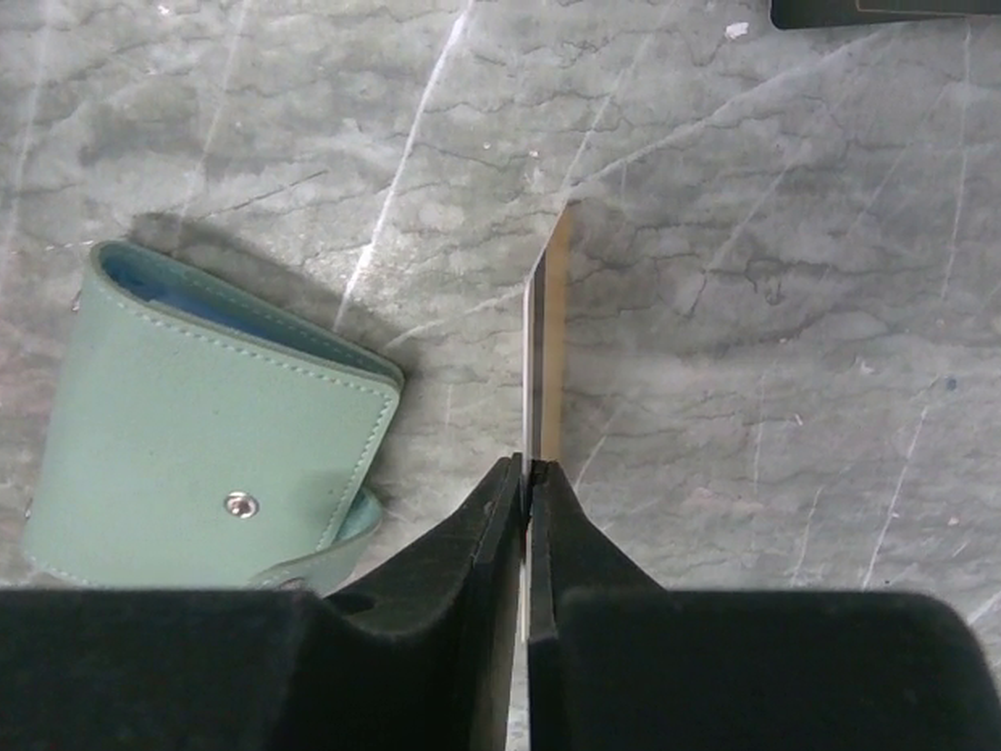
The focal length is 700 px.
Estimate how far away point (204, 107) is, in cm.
15.0
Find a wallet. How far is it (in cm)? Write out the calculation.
Pixel: (225, 407)
Edges: (55, 402), (363, 474)
Apparent span = √((363 − 55)² + (474 − 402)²) = 316 px
True span ≈ 7.6 cm
Depth = focal length × true span ÷ apparent span = 700 × 7.6 ÷ 316 = 16.8 cm
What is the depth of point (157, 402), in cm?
16.6
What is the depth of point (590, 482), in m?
0.20
